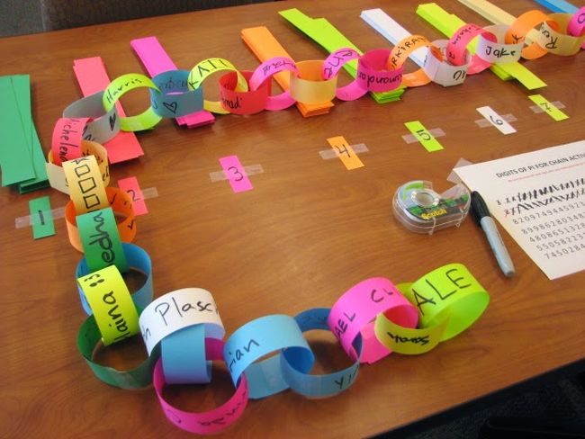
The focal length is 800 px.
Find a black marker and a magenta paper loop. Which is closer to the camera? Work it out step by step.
Black marker: pixel (491, 234), depth ≈ 94.2 cm
Magenta paper loop: pixel (210, 416), depth ≈ 74.8 cm
Compare the depths: 74.8 < 94.2
Closer: magenta paper loop
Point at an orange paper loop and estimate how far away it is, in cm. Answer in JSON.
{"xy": [119, 210], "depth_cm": 93.3}
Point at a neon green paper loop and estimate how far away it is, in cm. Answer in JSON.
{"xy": [447, 299], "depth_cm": 82.2}
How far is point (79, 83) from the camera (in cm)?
110.9
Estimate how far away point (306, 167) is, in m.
1.021
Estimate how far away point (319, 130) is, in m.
1.084
